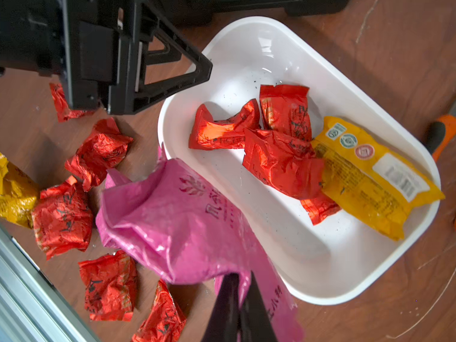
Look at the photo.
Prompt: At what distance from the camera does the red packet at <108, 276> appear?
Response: Roughly 23.8 centimeters.

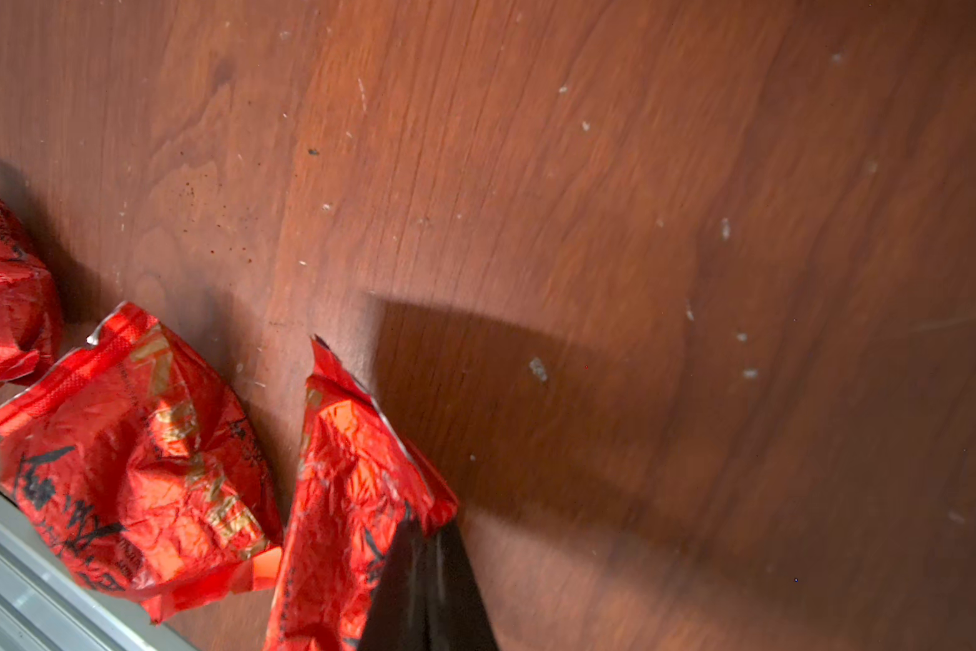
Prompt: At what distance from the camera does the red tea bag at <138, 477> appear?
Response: Roughly 11.6 centimeters.

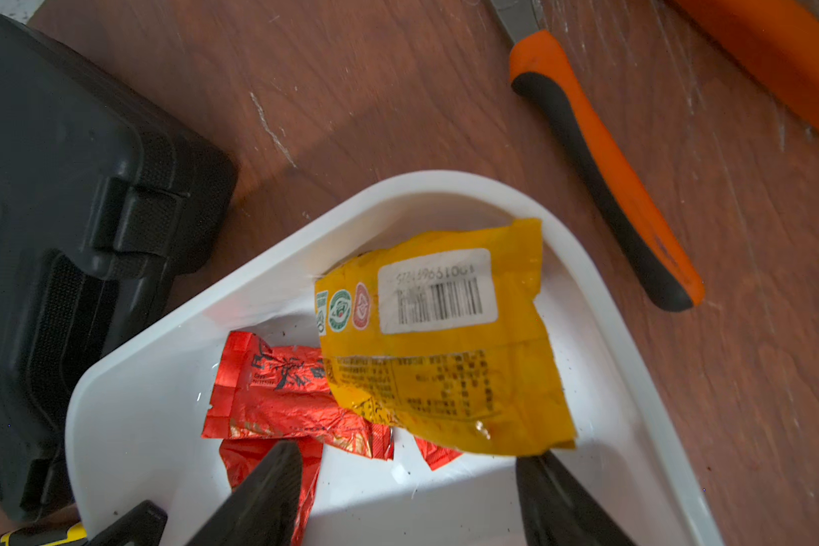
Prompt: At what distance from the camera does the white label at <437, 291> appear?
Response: Roughly 9.3 centimeters.

